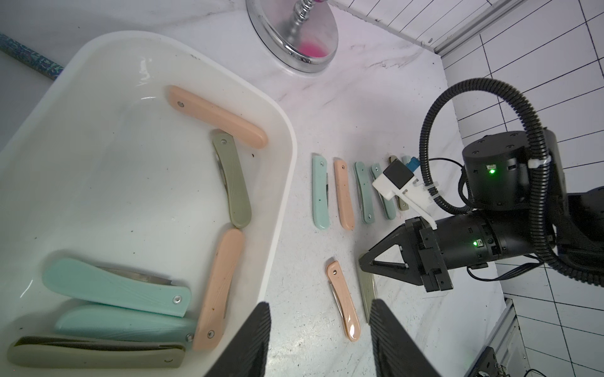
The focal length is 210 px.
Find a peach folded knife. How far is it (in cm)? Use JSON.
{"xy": [343, 302], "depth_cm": 28.0}
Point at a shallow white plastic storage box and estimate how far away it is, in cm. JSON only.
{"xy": [287, 182], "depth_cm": 20.4}
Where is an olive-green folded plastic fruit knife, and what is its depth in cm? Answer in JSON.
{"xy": [367, 286], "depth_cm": 30.9}
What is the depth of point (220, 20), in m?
0.266
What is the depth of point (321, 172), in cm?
30.1
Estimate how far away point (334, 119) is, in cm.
35.0
